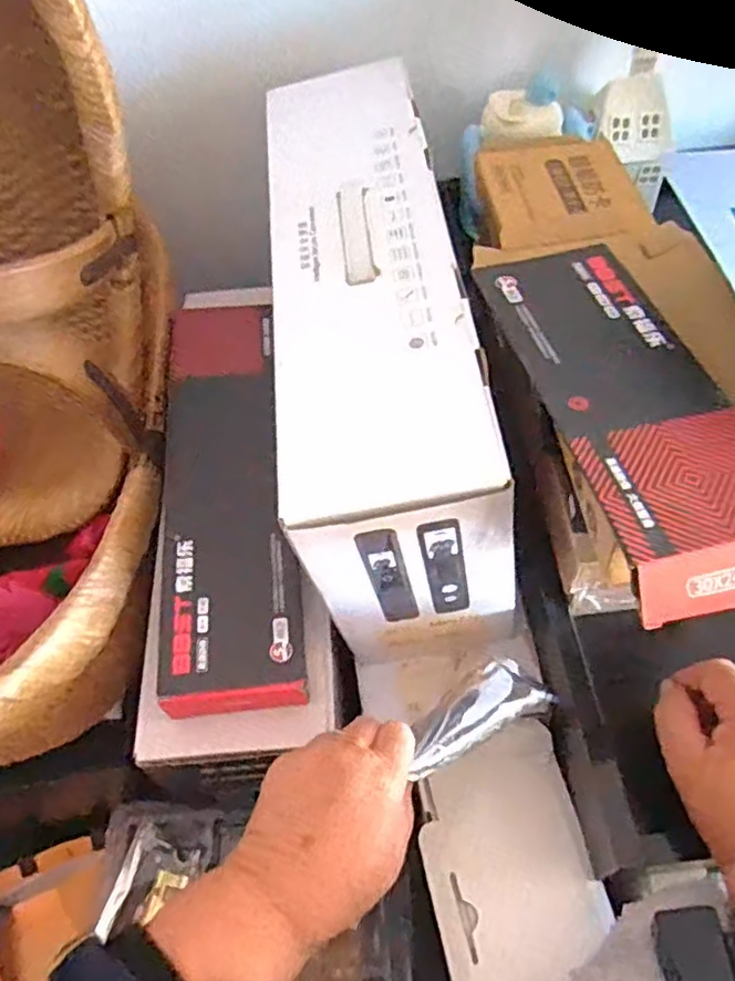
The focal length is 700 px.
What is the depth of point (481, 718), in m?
0.439
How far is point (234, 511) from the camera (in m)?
0.565
